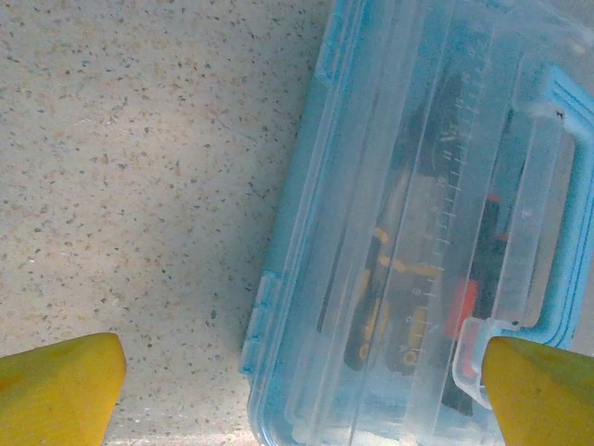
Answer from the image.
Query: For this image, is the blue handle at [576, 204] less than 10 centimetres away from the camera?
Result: No.
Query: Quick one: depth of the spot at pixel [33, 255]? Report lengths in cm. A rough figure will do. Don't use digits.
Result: Twenty centimetres.
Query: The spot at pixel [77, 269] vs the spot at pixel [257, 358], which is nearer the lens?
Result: The spot at pixel [257, 358].
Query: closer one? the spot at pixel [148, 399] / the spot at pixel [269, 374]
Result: The spot at pixel [269, 374].
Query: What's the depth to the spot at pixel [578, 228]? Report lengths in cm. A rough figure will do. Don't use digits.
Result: Sixteen centimetres.
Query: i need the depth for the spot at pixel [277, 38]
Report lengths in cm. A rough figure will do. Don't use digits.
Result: Twenty-four centimetres.
